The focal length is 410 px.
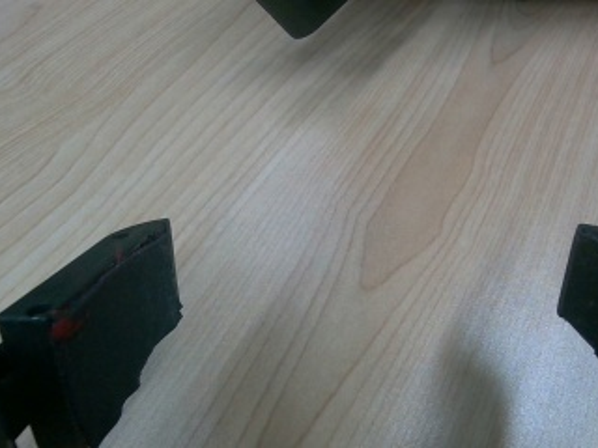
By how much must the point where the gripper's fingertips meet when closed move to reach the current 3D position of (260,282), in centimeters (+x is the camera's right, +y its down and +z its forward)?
(-3.0, 1.1, 1.7)

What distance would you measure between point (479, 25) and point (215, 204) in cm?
15.9

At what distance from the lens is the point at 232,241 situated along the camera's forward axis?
13.8cm

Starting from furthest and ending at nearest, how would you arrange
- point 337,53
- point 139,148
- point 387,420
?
1. point 337,53
2. point 139,148
3. point 387,420

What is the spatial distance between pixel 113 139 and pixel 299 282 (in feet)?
0.32

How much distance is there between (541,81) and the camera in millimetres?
171

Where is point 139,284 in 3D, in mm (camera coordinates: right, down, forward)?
(-30, 11, 78)

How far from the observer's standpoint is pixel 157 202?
149 millimetres

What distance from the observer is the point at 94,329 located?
0.07 meters

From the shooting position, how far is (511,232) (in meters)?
0.13

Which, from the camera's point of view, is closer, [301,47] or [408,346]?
[408,346]

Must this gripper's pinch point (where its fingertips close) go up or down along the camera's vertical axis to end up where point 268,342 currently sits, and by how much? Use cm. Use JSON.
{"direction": "down", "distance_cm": 2.7}

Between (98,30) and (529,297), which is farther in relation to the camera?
(98,30)

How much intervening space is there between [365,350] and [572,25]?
196 millimetres

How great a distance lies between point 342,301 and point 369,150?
2.48 inches

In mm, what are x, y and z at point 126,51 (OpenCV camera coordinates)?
(-81, -82, 198)

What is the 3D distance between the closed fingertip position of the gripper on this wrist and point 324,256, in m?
0.02

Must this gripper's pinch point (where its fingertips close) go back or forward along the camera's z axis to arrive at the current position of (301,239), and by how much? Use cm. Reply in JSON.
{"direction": "forward", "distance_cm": 2.4}

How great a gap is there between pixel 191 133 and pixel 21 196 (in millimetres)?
64

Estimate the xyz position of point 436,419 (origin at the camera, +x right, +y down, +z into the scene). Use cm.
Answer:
(3.6, 5.2, 10.4)

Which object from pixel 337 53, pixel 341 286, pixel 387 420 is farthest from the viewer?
pixel 337 53

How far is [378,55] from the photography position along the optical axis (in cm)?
18.7

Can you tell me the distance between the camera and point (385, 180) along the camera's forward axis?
148 millimetres

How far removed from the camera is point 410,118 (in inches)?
6.44

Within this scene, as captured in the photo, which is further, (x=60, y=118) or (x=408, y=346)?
(x=60, y=118)

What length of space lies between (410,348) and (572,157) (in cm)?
10.1

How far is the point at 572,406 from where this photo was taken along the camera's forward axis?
103 millimetres
